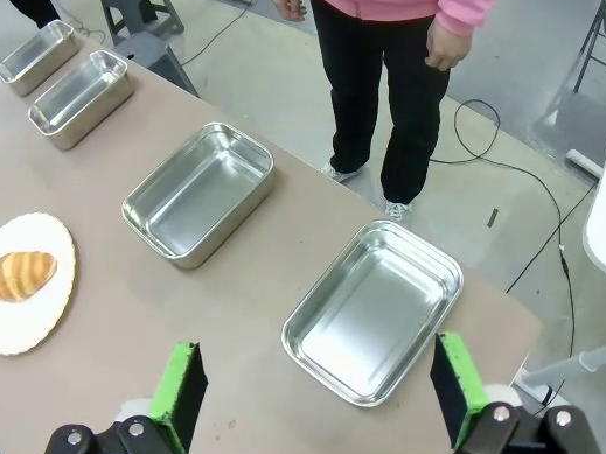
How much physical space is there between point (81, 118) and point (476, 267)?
52.16 inches

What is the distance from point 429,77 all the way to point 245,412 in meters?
0.840

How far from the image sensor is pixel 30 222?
557 mm

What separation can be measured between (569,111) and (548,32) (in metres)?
0.671

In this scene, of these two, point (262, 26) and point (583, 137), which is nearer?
point (583, 137)

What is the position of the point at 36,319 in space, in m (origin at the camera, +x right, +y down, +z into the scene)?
(-0.363, 0.125, 0.485)

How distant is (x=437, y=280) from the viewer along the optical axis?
467 millimetres

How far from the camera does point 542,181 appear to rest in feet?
5.117

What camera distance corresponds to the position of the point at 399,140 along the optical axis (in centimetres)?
120.6

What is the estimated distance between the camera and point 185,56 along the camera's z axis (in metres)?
2.124

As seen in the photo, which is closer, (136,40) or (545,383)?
(545,383)

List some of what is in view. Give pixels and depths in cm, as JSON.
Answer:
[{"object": "bread", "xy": [19, 274], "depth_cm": 48.5}]

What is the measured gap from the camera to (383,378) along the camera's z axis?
1.420 feet

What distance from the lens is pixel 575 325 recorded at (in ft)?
4.203

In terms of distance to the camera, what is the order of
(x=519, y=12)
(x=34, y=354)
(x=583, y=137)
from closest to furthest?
1. (x=34, y=354)
2. (x=583, y=137)
3. (x=519, y=12)

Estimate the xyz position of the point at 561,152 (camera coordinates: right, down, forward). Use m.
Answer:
(1.153, -0.336, 1.617)

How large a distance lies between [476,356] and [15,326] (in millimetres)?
604

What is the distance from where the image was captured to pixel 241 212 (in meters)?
0.515
